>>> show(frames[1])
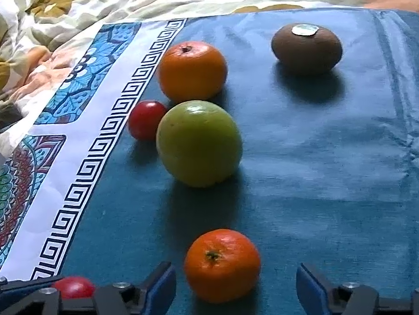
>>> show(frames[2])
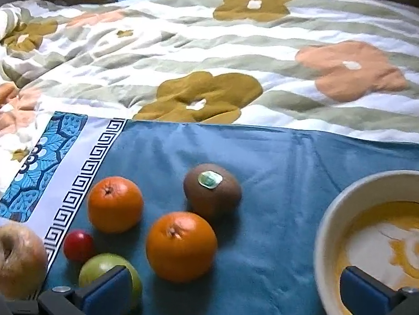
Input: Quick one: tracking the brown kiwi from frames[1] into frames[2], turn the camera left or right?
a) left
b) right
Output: a
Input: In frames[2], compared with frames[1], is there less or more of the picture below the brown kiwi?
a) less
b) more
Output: a
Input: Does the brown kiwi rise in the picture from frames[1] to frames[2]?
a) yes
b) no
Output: b
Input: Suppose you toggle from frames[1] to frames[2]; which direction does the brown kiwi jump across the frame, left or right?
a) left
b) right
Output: a
